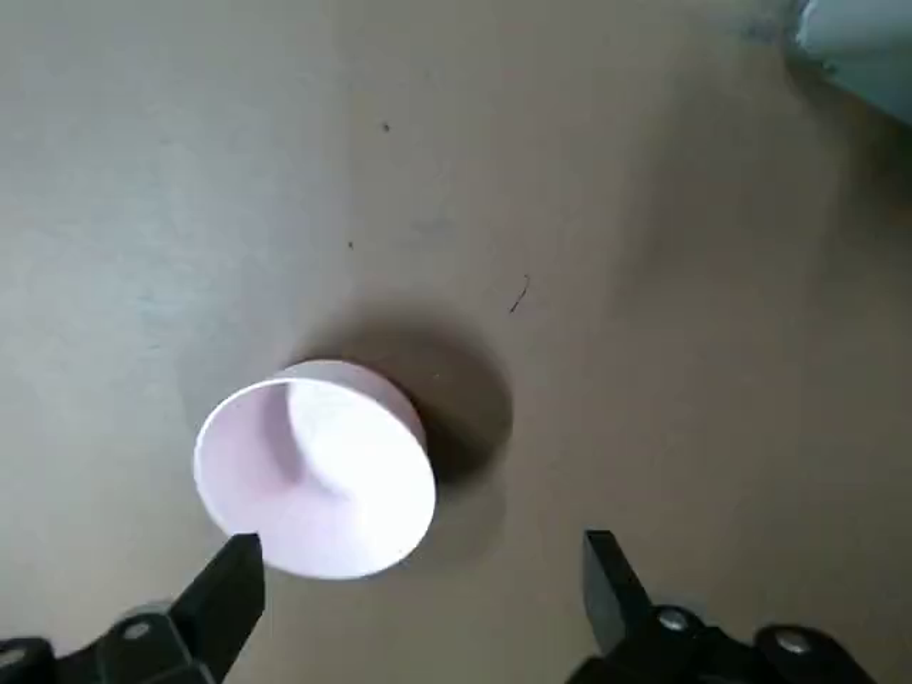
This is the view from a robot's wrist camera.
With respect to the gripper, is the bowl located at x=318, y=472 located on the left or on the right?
left
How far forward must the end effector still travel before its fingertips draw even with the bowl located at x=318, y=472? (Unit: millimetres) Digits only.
164
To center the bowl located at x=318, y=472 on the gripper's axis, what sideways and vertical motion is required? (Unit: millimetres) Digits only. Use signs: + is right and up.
(-74, -40)
